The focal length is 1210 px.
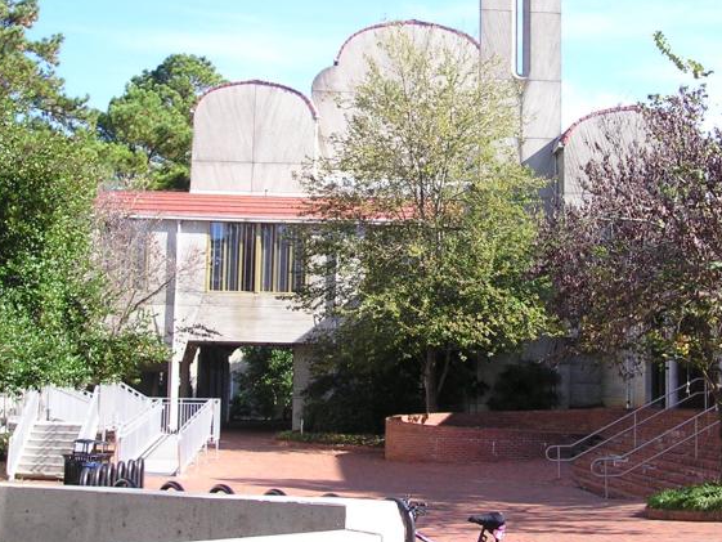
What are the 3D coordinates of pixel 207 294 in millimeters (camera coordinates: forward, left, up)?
(35285, 4364, -649)

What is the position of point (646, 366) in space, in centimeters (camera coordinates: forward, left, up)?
(3214, -764, -256)

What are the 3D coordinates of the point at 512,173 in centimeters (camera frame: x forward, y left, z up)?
(3025, -382, 246)

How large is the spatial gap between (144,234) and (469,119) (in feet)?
32.1

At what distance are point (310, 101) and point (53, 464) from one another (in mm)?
17900

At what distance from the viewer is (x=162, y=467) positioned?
77.9ft

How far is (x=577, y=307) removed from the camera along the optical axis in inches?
705

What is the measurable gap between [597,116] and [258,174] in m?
10.6

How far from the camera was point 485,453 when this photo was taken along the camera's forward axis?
27.9 m

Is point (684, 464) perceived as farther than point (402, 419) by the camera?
No

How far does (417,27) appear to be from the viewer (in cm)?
3689

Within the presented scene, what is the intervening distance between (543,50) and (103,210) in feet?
45.9

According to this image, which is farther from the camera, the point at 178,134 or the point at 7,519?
the point at 178,134

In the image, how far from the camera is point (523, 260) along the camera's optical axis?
29.6 metres

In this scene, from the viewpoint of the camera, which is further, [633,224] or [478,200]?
[478,200]

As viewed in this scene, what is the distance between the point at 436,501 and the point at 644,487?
3.66m

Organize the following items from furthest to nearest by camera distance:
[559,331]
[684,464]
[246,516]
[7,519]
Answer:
[559,331] > [684,464] > [7,519] > [246,516]

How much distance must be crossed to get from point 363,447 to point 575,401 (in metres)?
7.36

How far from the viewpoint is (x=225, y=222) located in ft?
116

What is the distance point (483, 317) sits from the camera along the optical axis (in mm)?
28939

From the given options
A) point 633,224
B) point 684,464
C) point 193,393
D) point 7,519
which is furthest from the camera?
point 193,393

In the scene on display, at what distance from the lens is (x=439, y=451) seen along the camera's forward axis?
2807 cm

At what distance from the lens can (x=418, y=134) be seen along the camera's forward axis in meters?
30.4
